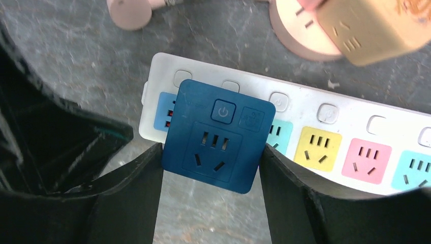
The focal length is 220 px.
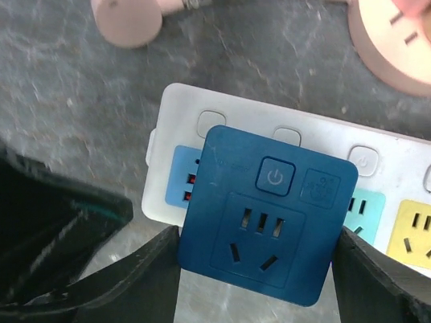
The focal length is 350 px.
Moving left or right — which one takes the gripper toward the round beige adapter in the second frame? Left.
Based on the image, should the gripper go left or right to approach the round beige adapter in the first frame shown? Left.
